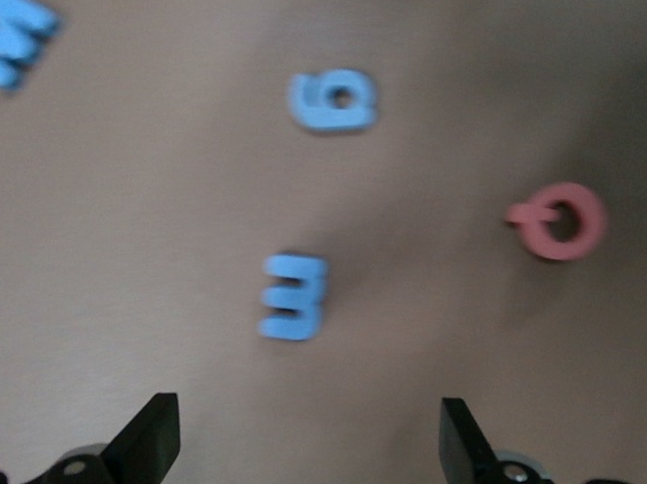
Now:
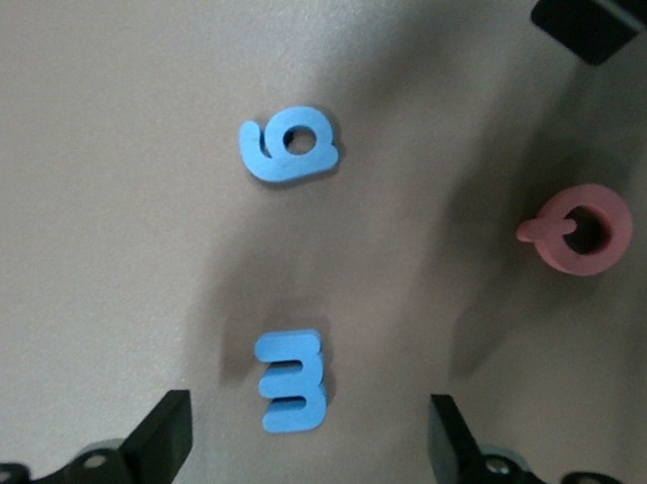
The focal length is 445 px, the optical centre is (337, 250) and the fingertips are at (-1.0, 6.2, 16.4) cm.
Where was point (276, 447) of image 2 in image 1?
[266, 351]
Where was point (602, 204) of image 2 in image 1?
[582, 201]
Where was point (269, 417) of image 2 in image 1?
[265, 322]
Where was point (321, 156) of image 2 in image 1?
[358, 113]
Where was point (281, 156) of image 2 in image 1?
[323, 107]
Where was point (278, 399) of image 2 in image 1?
[276, 308]
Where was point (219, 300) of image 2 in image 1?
[246, 219]
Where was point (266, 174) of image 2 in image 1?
[306, 120]
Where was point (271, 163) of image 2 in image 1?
[313, 111]
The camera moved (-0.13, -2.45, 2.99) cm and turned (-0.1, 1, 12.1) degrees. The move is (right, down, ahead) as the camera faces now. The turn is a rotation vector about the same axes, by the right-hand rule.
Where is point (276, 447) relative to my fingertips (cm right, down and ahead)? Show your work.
In image 1: (266, 351)
Lens distortion: small
Without the rotation = (266, 351) rotated by (0.1, -1, -12.1) degrees = (281, 364)
Parallax in y = 364 - 447 = -83 px
Pixels from centre = 364 - 250 = 114 px
Depth = (focal length * move down - pixels from centre * move ahead) / parallax = (445 * (-2.45) - 114 * 2.99) / (-83) = (-1090.25 - 340.86) / (-83) = -1431.11 / (-83) = 17.2 cm
Right of the camera = (x - centre x) * depth / focal length = (276 - 337) * 17.2 / 445 = -2.4 cm
Down from the camera = (y - centre y) * depth / focal length = (447 - 250) * 17.2 / 445 = 7.6 cm
Offset = (right, down, depth) - fingertips = (-2.4, 7.6, 17.2) - (-1.0, 6.2, 16.4) = (-1.4, 1.4, 0.8) cm
Between the fingers? maybe
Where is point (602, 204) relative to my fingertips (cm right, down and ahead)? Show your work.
In image 1: (582, 201)
Lens distortion: small
Without the rotation = (582, 201) rotated by (0.1, -1, -12.1) degrees = (557, 152)
Parallax in y = 152 - 204 = -52 px
Pixels from centre = 152 - 250 = -98 px
Depth = (focal length * move down - pixels from centre * move ahead) / parallax = (445 * (-2.45) - (-98) * 2.99) / (-52) = (-1090.25 - (-293.02)) / (-52) = -797.23 / (-52) = 15.3 cm
Right of the camera = (x - centre x) * depth / focal length = (602 - 337) * 15.3 / 445 = 9.1 cm
Down from the camera = (y - centre y) * depth / focal length = (204 - 250) * 15.3 / 445 = -1.6 cm
Offset = (right, down, depth) - fingertips = (9.1, -1.6, 15.3) - (-1.0, 6.2, 16.4) = (10.1, -7.8, -1.1) cm
Between the fingers? no
